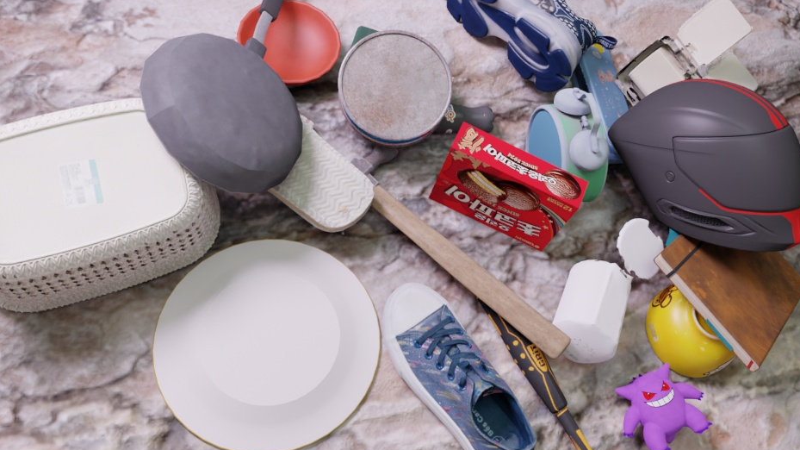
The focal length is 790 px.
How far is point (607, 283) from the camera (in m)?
0.866
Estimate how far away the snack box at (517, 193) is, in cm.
91.1
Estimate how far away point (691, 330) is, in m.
0.911
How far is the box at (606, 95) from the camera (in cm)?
106.7
